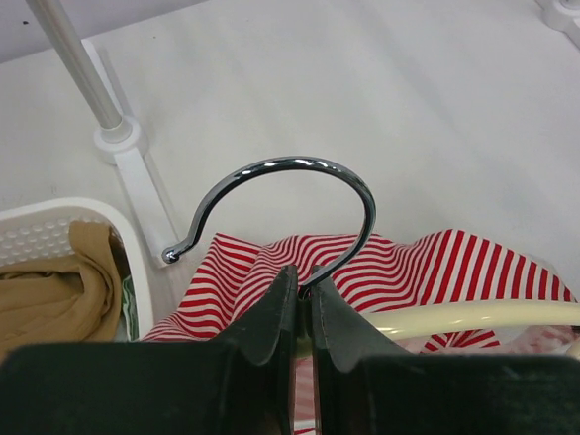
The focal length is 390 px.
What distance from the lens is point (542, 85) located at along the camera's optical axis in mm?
509

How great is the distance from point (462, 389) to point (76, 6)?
2.250 feet

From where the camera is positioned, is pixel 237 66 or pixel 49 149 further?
pixel 237 66

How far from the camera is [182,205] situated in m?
0.45

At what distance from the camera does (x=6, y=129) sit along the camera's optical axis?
509mm

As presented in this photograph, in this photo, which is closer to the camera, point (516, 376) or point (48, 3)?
point (516, 376)

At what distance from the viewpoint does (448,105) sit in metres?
0.50

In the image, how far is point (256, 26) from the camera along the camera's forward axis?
58.4 cm

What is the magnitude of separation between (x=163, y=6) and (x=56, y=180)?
1.056ft

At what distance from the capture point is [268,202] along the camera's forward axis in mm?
442

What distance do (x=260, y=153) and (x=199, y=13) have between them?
0.29 m

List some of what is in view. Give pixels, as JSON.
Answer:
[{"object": "metal hook", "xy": [306, 166]}, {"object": "hanger", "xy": [475, 316]}]

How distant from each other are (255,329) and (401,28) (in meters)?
0.60

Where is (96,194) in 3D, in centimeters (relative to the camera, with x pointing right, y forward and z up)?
(-22.5, 45.6, 2.6)

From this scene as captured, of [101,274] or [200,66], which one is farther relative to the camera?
[200,66]

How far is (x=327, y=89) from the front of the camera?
518 mm

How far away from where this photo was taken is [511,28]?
22.16 inches

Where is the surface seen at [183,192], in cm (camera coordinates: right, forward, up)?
(-12.3, 45.3, 2.9)
